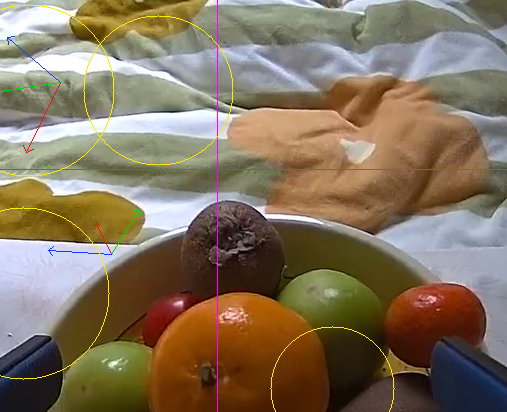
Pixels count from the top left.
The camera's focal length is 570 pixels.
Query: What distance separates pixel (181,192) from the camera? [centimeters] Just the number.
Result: 59.8
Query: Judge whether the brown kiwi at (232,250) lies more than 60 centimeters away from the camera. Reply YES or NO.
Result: NO
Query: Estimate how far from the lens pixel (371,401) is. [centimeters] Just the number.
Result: 20.2
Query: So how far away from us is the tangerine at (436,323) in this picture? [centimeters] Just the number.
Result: 20.3
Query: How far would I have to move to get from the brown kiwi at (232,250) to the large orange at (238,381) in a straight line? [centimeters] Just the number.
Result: 6.9
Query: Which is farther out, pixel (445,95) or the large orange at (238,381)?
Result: pixel (445,95)
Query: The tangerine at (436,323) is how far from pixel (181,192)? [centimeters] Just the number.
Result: 42.3
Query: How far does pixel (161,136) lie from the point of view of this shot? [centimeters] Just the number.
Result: 64.7
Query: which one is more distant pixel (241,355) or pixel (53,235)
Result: pixel (53,235)
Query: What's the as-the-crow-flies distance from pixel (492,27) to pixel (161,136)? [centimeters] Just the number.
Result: 52.5
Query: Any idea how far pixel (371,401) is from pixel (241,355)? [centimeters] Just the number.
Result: 6.3
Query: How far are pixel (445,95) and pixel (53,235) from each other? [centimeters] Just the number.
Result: 46.2
